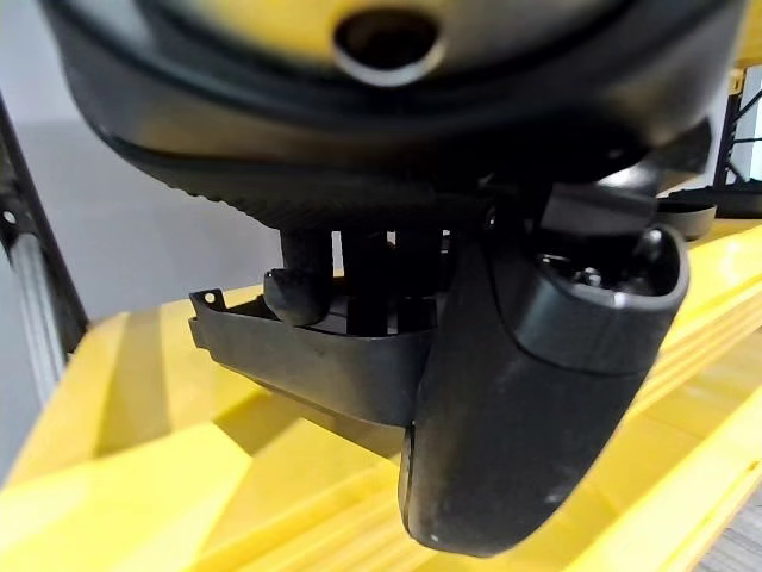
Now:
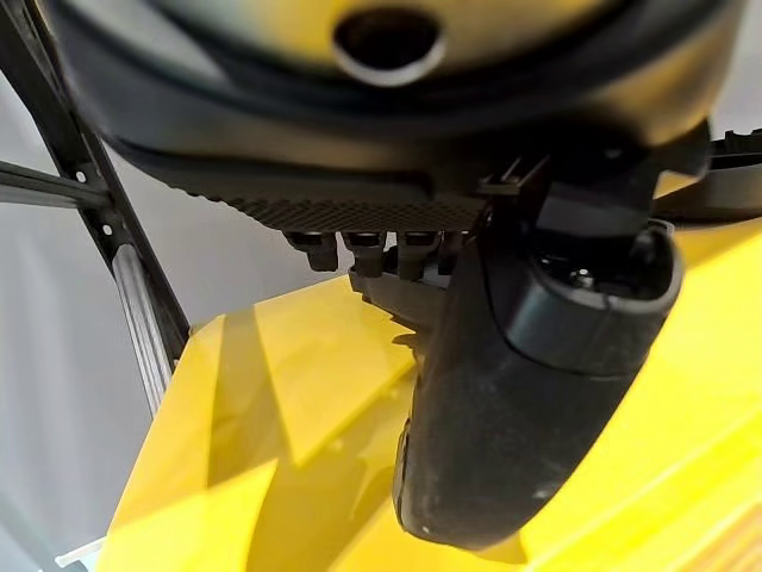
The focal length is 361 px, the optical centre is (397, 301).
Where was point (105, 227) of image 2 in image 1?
[7, 214]
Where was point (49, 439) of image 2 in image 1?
out of view
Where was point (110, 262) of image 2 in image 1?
[8, 250]
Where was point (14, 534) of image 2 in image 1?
out of view
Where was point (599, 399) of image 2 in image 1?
on the gripper
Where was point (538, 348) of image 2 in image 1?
on the gripper
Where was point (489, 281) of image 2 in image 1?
on the gripper
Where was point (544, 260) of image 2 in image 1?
on the gripper
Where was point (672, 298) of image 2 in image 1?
on the gripper
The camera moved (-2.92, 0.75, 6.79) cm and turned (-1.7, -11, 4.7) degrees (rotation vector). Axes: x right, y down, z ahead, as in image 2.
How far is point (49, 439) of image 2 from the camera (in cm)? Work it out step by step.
Same point in image 1: out of view, so can't triangulate
Depth by eye ≈ 70.7 cm
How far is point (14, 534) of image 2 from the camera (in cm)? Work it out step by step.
Same point in image 1: out of view, so can't triangulate
Depth by eye ≈ 73.2 cm
